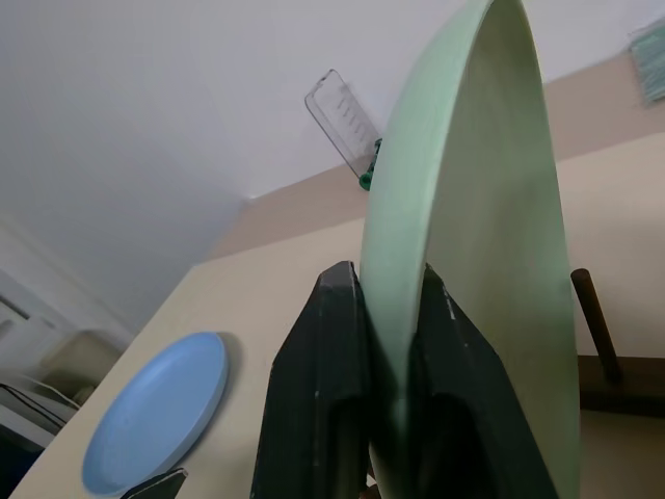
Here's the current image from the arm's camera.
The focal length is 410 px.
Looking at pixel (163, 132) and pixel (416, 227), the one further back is pixel (163, 132).
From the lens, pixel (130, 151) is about 892 mm away.
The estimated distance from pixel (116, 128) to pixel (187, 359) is 600 mm.
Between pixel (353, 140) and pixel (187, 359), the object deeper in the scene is pixel (353, 140).
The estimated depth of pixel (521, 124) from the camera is 165 mm.
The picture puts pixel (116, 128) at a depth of 859 mm.
